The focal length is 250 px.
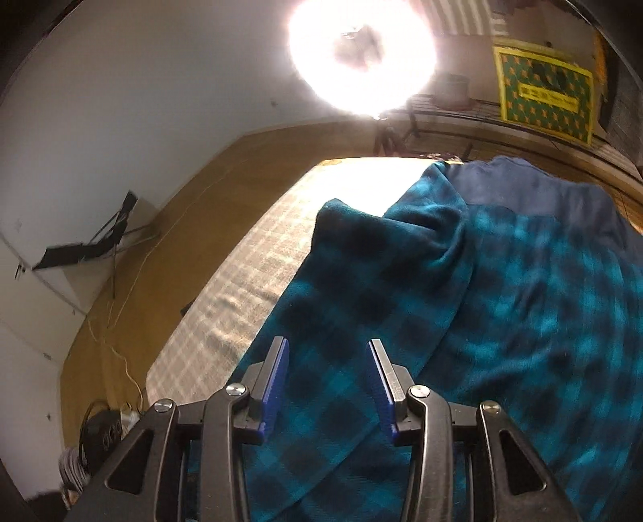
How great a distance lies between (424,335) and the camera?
0.23 metres

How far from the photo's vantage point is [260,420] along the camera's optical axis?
69 mm

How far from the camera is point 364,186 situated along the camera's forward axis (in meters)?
0.43

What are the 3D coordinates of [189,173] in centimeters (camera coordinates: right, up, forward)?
(-149.4, 118.5, 231.8)

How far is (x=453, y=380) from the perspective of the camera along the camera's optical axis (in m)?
0.19

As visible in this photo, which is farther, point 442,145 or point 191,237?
point 191,237

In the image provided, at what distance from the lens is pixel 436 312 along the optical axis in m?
0.23

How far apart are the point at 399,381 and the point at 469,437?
0.04 m

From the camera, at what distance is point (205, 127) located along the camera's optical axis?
2.16m

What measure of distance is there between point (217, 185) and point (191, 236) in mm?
624

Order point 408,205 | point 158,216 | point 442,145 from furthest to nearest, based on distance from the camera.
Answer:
point 158,216
point 442,145
point 408,205

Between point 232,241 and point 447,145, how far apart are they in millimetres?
1122

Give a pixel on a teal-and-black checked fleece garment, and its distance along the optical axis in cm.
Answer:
[502, 321], 19.8 cm

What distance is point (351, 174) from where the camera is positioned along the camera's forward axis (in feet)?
1.58

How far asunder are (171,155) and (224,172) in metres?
0.87

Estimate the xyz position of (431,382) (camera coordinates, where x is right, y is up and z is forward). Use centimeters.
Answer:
(10.0, -9.5, 19.9)

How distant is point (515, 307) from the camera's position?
0.20 m

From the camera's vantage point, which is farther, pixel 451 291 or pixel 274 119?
pixel 274 119
